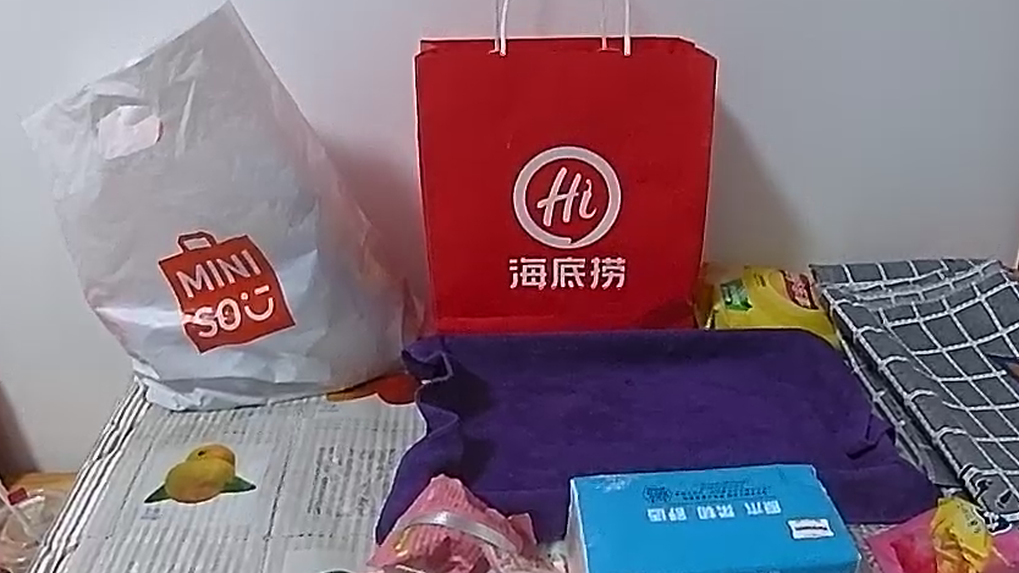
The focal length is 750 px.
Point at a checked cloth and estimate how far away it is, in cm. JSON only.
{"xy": [989, 374], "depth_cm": 59.4}
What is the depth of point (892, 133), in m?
0.683
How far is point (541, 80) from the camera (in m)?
0.521
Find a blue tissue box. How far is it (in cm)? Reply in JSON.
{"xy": [710, 549], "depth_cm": 38.8}
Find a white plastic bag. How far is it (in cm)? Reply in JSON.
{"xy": [208, 251], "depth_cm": 51.7}
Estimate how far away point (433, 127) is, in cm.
53.5
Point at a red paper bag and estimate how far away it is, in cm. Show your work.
Pixel: (568, 185)
Edges: (418, 152), (710, 152)
Apparent size = 710 - 418 = 292 px
True size ≈ 22.5 cm
Distance from the camera = focal length * true size / apparent size = 750 * 22.5 / 292 = 57.8 cm
